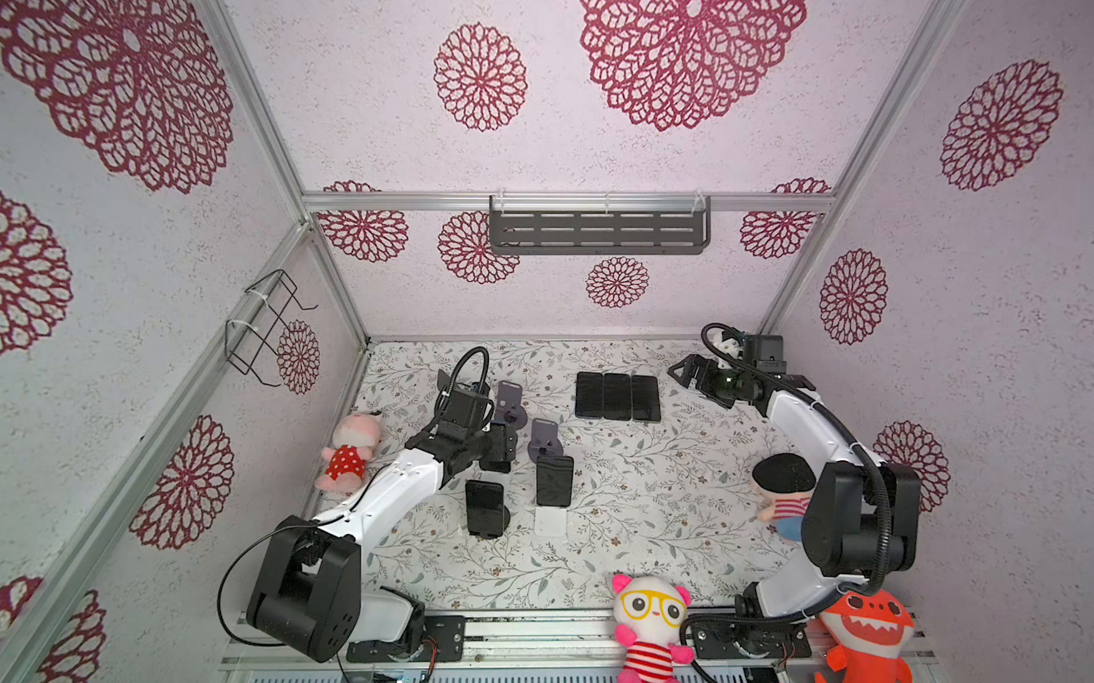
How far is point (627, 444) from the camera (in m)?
1.021
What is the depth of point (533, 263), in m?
1.100
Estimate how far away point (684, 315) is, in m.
1.247
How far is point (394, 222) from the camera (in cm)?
100.4
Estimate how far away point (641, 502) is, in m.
0.925
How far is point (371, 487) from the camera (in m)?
0.522
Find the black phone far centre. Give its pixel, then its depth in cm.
(590, 387), 113.0 cm
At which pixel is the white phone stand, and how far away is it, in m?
(549, 522), 0.892 m
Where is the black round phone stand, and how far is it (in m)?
(506, 517), 0.901 m
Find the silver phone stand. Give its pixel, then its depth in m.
(503, 478), 0.947 m
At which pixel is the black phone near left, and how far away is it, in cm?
(486, 514), 97.3 cm
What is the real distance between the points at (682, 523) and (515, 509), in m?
0.353
